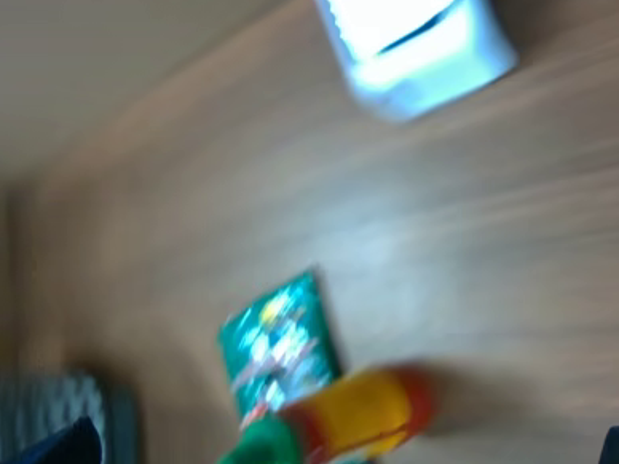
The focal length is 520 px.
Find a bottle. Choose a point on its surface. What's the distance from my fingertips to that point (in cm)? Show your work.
Where the fingertips would meet: at (348, 451), depth ≈ 9.5 cm
Bottle: at (351, 421), depth ≈ 31.9 cm
Forward = object depth − fingertip depth = 31.9 − 9.5 = 22.4 cm
Right of the fingertips ≈ 0.2 cm
Down from the fingertips ≈ 6.4 cm
Distance = √(forward² + right² + down²) = √(22.4² + 0.2² + 6.4²) = 23.3 cm
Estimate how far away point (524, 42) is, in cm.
35.4
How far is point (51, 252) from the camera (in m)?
0.796
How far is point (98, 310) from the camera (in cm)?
70.9
